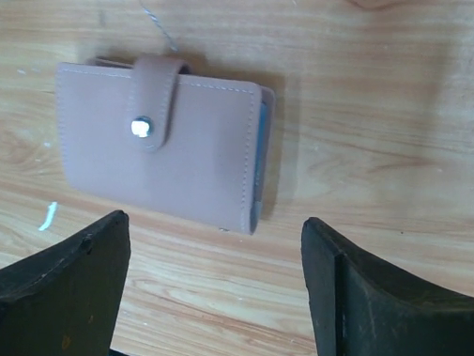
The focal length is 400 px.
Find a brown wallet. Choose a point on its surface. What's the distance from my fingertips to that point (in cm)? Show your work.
Where the fingertips would meet: pixel (214, 221), depth ~ 14.9 cm
Brown wallet: pixel (163, 130), depth ~ 18.6 cm
Ahead = object depth - fingertip depth = 18.6 - 14.9 = 3.7 cm
Right of the fingertips ~ -2.5 cm
Down from the fingertips ~ -3.8 cm
Straight-line distance = sqrt(ahead**2 + right**2 + down**2) = sqrt(3.7**2 + (-2.5)**2 + (-3.8)**2) = 5.9 cm
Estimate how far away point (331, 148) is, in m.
0.183
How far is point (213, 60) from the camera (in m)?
0.188
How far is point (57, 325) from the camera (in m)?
0.089
